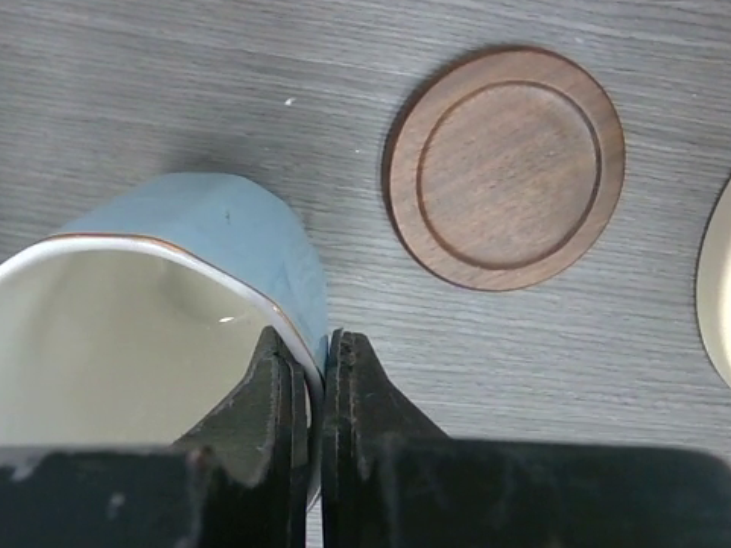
nearer the camera, the surface at (14,76) or the surface at (655,392): The surface at (14,76).
the surface at (205,76) depth (from camera): 7.9 inches.
the surface at (72,166)/the surface at (371,444) farther from lens: The surface at (72,166).
real distance the surface at (371,444) to the surface at (14,76): 7.5 inches.
the surface at (72,166) / the surface at (699,88) distance: 9.0 inches.
the surface at (699,88) depth (from camera): 8.8 inches.
measured depth of the surface at (190,157): 8.3 inches.
